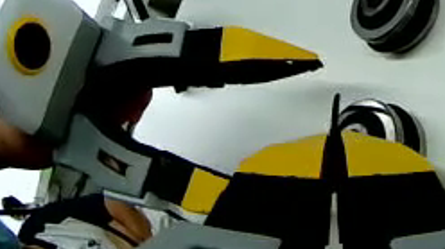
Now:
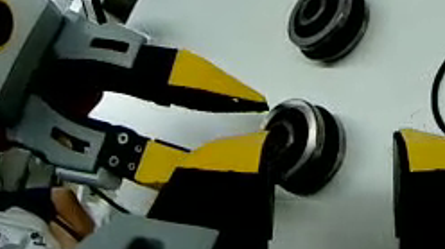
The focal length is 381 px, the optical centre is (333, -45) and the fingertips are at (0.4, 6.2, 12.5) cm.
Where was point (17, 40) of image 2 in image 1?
[56, 60]
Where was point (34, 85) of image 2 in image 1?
[79, 104]
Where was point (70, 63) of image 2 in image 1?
[115, 67]
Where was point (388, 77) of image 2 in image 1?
out of view
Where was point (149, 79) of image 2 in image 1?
[199, 63]
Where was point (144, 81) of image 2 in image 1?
[194, 66]
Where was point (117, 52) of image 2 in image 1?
[162, 44]
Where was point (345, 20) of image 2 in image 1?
[415, 7]
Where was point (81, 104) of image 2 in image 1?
[129, 113]
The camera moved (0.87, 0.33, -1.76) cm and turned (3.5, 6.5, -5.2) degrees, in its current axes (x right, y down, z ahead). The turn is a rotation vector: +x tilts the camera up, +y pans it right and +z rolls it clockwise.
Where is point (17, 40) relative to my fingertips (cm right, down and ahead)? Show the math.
Same point in image 1: (56, 60)
Lens distortion: too large to triangulate
Depth by eye ≈ 13.4 cm
Right of the camera ≈ -15.4 cm
Down from the camera ≈ 4.2 cm
Offset = (right, down, depth) − fingertips = (-15.4, 4.2, 13.4) − (0.4, 6.2, 12.5) = (-15.8, -2.0, 0.9) cm
Would the fingertips close on that exact spot? no
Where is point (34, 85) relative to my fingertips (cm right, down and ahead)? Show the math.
Same point in image 1: (79, 104)
Lens distortion: too large to triangulate
Depth by eye ≈ 14.8 cm
Right of the camera ≈ -16.0 cm
Down from the camera ≈ 7.0 cm
Offset = (right, down, depth) − fingertips = (-16.0, 7.0, 14.8) − (0.4, 6.2, 12.5) = (-16.4, 0.8, 2.3) cm
Would the fingertips close on that exact spot? no
